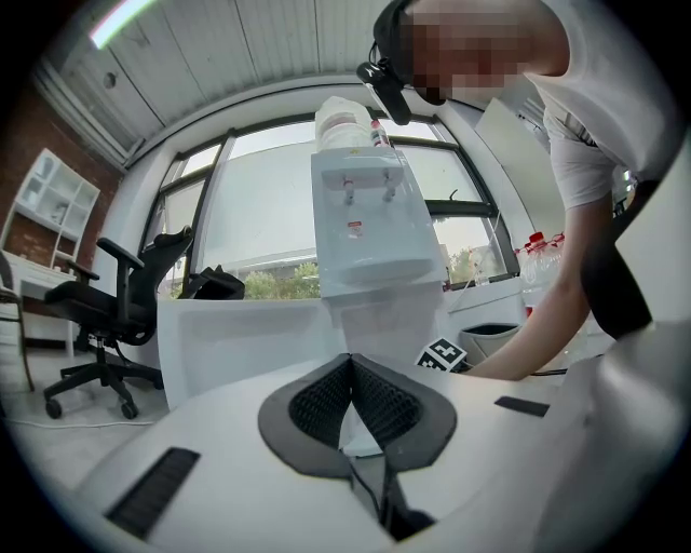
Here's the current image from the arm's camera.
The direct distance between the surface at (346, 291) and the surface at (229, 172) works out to 1821 millimetres.
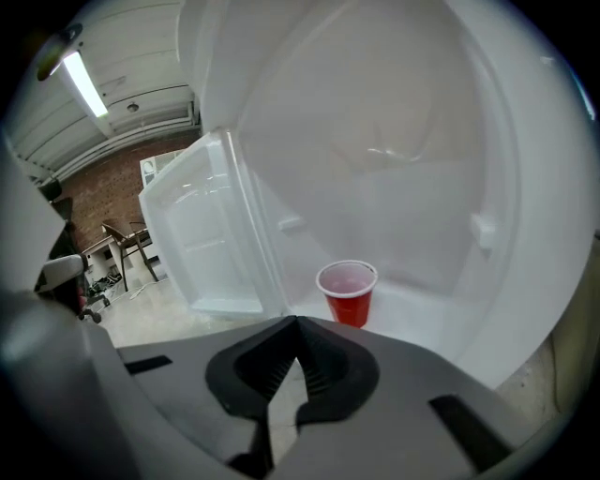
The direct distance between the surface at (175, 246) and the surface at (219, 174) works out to 248 millimetres.
